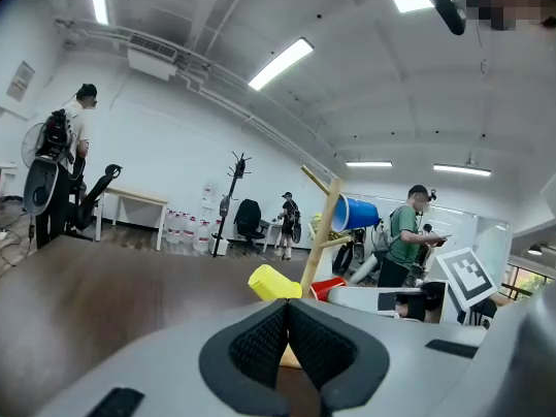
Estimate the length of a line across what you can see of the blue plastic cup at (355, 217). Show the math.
Physical size: about 5.2 cm
Edge pixels: (352, 229), (361, 200)
Size in pixels = sqrt((361 - 352)^2 + (229 - 200)^2) = 30 px
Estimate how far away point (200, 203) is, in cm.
278.9
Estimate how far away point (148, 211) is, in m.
2.325
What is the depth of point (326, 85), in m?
2.398
